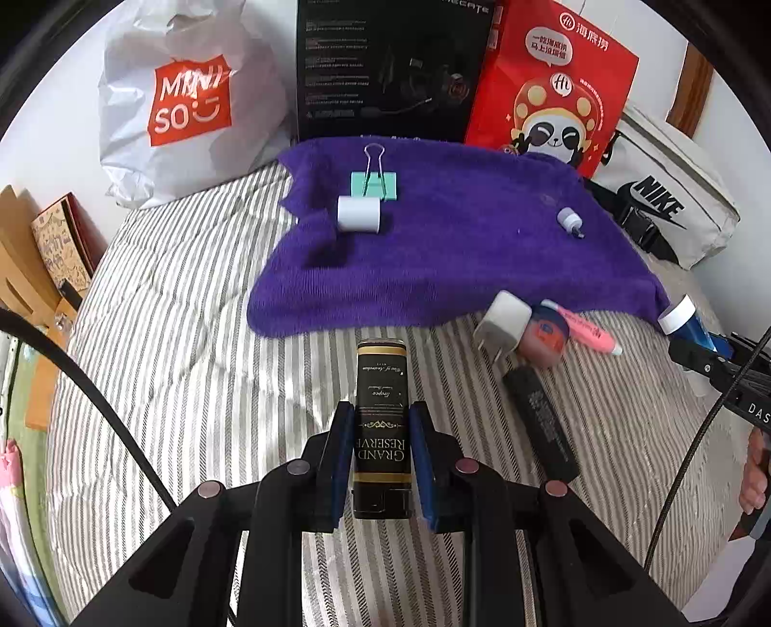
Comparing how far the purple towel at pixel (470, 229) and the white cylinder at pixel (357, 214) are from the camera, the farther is the purple towel.
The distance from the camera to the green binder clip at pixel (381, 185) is 24.3 cm.
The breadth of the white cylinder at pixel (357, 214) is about 3.1 cm.
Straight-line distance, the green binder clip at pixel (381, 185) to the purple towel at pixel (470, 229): 8.9 cm.
